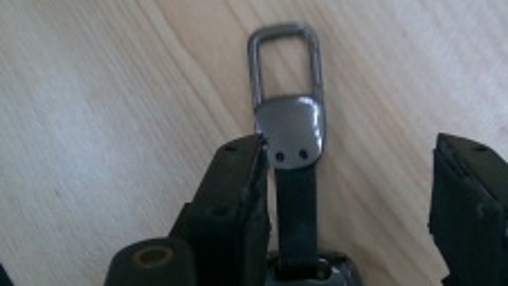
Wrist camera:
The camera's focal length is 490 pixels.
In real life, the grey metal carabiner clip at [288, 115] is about 1.7 inches long.
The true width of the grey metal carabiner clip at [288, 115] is 0.8 inches.
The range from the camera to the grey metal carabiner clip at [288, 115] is 5.5 inches.
